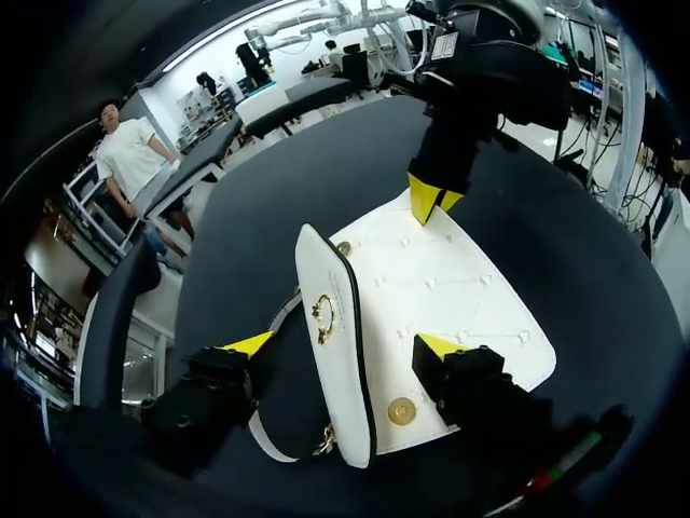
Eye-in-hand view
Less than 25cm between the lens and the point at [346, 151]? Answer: No.
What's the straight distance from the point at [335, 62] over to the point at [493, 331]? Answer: ~496.9cm.
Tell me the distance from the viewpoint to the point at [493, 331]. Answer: ~11.6cm.
